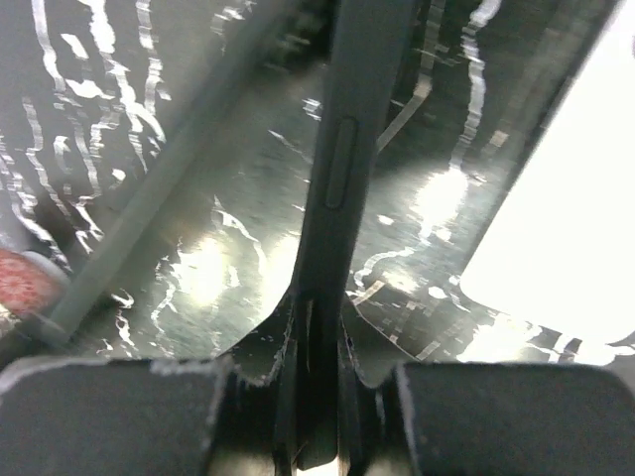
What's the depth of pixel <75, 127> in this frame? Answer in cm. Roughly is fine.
About 21 centimeters
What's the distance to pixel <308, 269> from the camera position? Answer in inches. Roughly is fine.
About 3 inches
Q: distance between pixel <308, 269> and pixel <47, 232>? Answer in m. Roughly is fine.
About 0.29 meters
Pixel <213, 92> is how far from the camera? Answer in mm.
About 170 millimeters
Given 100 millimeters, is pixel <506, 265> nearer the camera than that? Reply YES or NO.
NO
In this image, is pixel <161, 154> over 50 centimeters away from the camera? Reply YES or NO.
NO
